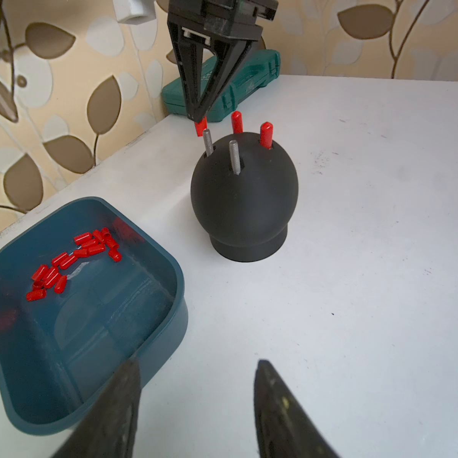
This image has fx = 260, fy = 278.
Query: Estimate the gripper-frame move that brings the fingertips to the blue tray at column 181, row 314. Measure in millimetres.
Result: 14 millimeters left, then 77 millimeters down, then 107 millimeters forward
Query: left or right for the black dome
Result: right
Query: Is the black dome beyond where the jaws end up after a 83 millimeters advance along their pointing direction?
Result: yes
